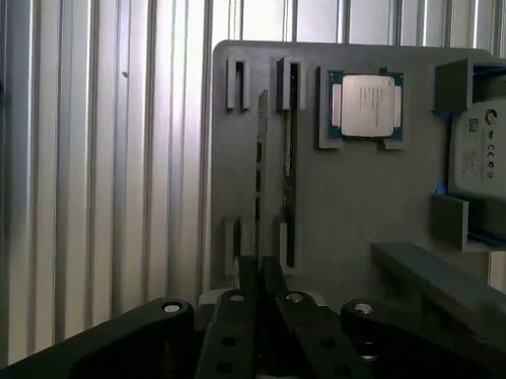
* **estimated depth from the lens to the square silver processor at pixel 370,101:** 274 millimeters
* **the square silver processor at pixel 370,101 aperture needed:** 42 millimeters
